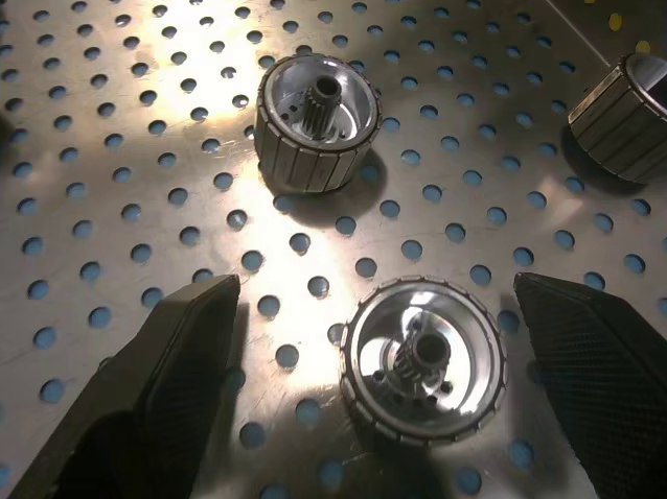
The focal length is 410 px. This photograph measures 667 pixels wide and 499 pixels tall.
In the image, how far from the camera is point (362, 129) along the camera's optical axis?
111 millimetres

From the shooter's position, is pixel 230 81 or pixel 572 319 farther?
pixel 230 81

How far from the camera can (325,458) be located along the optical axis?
0.10 metres

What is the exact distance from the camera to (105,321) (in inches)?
4.24

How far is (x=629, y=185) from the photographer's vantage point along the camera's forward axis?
0.14 m

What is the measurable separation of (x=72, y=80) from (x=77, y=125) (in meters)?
0.02

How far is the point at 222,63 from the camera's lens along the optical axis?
14.8 cm

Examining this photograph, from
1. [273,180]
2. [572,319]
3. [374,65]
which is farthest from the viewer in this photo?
[374,65]

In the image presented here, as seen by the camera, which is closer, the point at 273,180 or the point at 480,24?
the point at 273,180

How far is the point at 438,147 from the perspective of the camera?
137 mm

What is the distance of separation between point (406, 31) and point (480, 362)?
5.02 inches

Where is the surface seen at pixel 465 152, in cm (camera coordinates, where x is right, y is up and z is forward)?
(4.4, 3.2, 13.7)

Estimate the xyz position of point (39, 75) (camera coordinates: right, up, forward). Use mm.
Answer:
(-103, 61, 142)

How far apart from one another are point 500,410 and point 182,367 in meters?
0.08

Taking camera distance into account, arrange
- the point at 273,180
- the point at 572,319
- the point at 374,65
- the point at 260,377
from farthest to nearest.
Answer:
1. the point at 374,65
2. the point at 273,180
3. the point at 260,377
4. the point at 572,319

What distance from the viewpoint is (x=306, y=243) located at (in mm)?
122

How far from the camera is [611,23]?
164mm

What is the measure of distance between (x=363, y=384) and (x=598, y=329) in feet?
0.15

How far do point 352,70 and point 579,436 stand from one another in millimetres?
103

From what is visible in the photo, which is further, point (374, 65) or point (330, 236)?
point (374, 65)

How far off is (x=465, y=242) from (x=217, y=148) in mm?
83

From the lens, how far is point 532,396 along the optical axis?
0.342 ft

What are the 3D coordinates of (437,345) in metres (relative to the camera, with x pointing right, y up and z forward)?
(0.022, -0.020, 0.088)
